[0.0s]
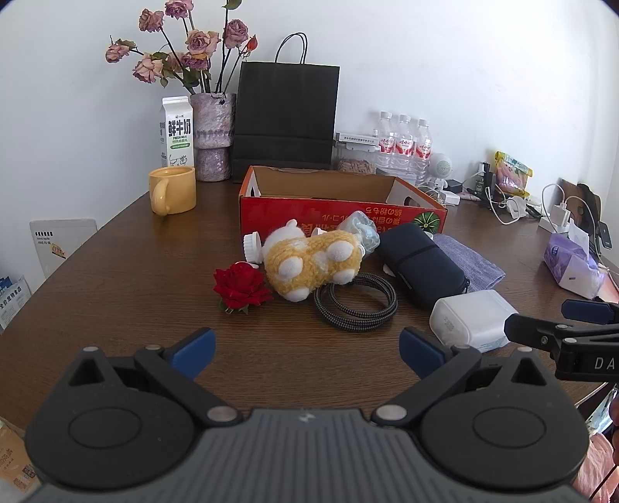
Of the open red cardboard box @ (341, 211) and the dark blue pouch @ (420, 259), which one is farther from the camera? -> open red cardboard box
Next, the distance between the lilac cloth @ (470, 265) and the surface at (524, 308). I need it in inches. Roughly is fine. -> 4
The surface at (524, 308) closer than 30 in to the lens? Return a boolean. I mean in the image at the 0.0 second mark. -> true
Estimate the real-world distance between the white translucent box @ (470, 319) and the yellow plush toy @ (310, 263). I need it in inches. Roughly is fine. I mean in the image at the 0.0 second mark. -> 7
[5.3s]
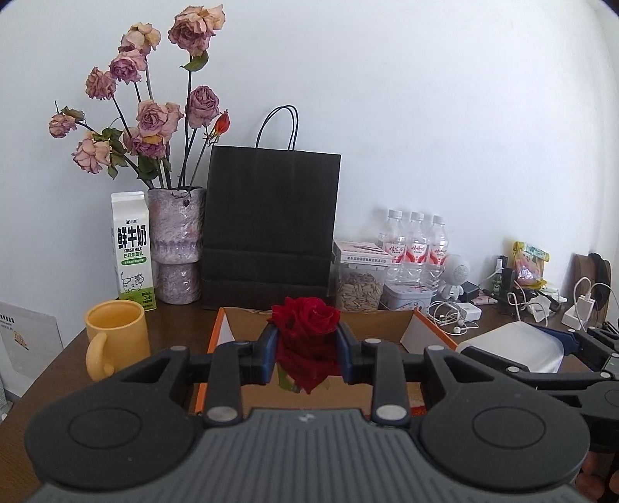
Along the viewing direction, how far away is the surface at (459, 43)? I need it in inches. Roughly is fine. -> 23
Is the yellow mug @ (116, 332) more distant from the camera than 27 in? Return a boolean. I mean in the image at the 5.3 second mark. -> false
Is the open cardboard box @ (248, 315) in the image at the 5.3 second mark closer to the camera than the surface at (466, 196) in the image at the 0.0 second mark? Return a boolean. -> true
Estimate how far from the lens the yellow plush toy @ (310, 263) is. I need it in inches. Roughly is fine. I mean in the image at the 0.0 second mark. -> 11
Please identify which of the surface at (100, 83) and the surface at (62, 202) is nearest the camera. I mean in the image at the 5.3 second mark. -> surface at (100, 83)
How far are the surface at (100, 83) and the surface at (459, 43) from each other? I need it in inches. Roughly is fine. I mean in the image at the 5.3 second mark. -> 35
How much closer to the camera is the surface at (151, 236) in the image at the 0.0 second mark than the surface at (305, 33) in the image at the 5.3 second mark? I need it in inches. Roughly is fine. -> 5
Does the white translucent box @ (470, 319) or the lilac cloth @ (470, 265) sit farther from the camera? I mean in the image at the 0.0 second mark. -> lilac cloth
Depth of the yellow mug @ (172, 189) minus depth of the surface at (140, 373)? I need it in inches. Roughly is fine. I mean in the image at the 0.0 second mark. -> 16
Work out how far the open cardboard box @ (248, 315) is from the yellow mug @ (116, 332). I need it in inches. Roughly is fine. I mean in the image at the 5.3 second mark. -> 8
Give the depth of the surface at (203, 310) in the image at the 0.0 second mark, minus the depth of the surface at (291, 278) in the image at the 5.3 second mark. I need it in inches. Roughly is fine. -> -11
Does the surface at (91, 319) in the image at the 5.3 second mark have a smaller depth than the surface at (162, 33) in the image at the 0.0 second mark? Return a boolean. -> true
